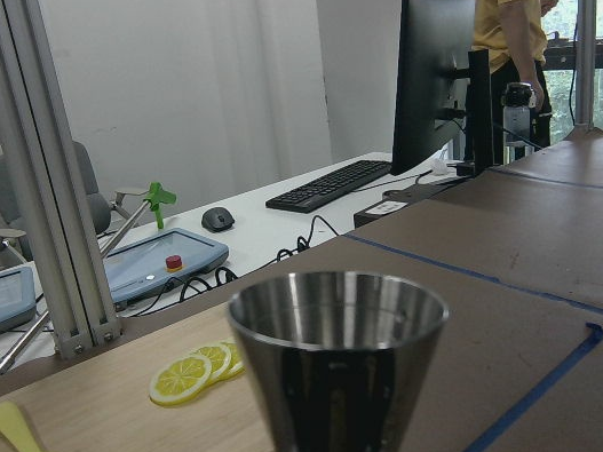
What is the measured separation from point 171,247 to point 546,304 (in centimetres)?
74.3

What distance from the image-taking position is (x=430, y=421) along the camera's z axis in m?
0.428

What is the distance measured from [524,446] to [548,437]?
0.021m

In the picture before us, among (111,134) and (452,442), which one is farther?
(111,134)

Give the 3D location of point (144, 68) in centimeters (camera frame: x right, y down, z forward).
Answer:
(-75.6, -76.2, 253.5)

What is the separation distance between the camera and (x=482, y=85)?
110.6 cm

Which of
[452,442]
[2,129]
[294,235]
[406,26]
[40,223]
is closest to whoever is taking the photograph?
[452,442]

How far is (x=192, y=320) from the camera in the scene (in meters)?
0.593

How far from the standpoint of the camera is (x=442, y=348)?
0.520 metres

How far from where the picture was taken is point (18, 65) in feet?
1.610

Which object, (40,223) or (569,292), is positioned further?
(569,292)

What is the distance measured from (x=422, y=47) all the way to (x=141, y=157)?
1.923 meters

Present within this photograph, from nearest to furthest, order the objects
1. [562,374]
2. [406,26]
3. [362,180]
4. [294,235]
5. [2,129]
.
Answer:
1. [562,374]
2. [2,129]
3. [406,26]
4. [294,235]
5. [362,180]

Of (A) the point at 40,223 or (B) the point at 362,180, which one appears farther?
(B) the point at 362,180

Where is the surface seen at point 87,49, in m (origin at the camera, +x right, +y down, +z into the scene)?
(-0.961, -0.792, 2.354)

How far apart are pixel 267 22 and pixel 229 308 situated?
8.462ft

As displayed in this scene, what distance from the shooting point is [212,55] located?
2.740 meters

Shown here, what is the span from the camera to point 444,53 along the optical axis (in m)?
1.072

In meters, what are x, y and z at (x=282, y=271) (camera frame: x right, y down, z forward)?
(-0.027, 0.062, 0.726)

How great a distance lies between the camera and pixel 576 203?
2.801 feet

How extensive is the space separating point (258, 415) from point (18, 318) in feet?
2.063

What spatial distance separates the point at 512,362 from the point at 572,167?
689 millimetres

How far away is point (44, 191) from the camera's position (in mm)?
522
